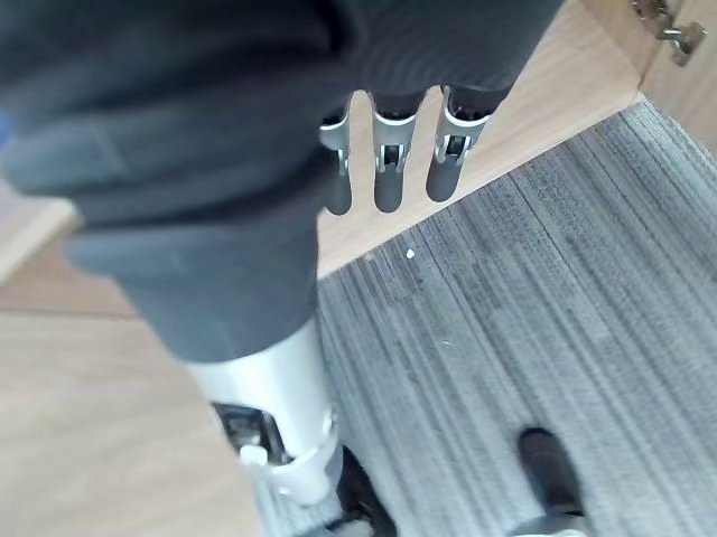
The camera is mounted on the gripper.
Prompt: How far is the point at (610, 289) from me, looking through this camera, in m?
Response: 0.513 metres, roughly.

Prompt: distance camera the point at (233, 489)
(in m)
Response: 0.622 metres.

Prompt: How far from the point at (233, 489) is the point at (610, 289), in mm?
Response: I get 717 millimetres.

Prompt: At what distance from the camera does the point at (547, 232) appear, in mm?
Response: Close to 560 millimetres.

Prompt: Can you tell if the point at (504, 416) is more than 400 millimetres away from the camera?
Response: yes

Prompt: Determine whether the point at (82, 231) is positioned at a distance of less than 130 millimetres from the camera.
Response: yes

